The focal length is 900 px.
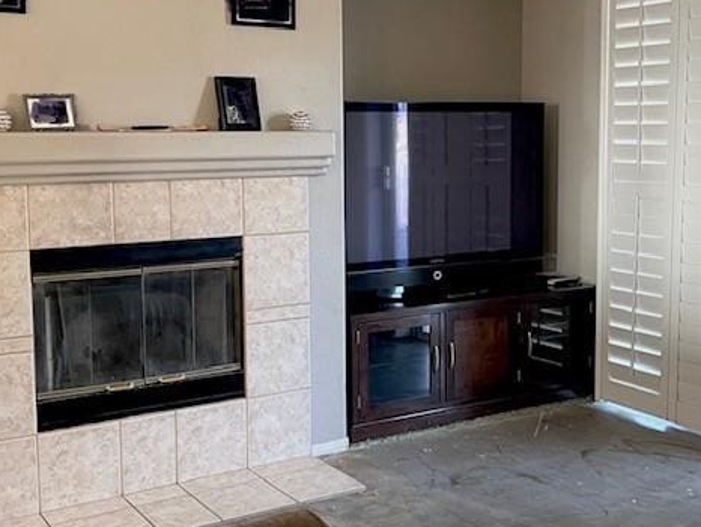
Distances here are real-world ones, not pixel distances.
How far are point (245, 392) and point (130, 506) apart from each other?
26.3 inches

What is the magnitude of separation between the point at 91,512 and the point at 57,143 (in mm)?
1381

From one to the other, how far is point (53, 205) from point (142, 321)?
0.60 meters

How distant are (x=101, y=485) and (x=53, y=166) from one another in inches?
49.2

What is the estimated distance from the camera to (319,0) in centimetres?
387

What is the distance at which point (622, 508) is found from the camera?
134 inches

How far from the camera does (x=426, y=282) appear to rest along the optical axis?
4.49m

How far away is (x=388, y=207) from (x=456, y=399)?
0.99m

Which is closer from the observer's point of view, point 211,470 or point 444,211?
point 211,470

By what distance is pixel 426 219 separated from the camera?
14.6 ft

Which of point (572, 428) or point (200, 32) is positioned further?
point (572, 428)

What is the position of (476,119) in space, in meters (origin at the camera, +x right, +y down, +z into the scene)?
(0.64, -0.73, 4.56)

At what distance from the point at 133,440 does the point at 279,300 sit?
83cm

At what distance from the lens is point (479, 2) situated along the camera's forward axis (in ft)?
16.4

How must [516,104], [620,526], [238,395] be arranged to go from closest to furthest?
[620,526] < [238,395] < [516,104]

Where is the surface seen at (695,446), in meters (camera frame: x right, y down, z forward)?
(1.56, 0.82, 4.09)

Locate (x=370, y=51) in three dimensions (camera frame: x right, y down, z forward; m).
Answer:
(0.11, -1.11, 4.68)

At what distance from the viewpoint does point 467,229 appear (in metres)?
4.62

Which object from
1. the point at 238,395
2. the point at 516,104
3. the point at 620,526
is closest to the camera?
the point at 620,526

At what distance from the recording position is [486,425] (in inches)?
174

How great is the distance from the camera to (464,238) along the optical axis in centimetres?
462

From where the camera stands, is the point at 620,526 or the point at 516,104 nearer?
the point at 620,526

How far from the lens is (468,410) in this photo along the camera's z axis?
14.6 feet
